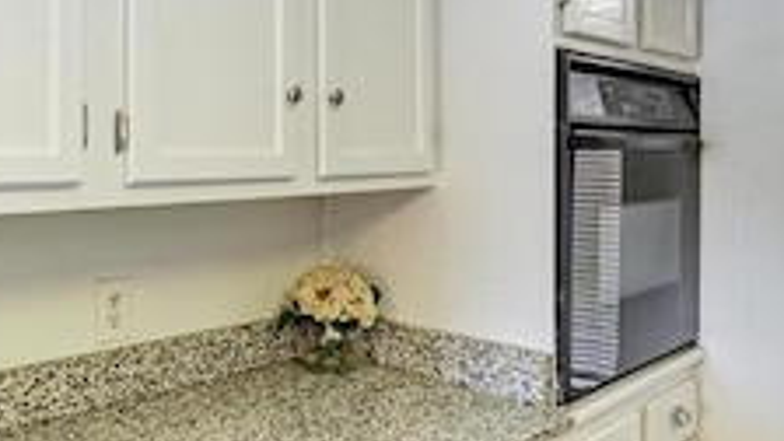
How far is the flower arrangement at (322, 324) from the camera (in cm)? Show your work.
Opposite edges: (328, 262), (328, 372)
Real size ~ 24.9 cm
Size in the image = 372 - 262 = 110 px
Focal length ~ 810 px
Depth = focal length * real size / size in the image = 810 * 24.9 / 110 = 183.4 cm
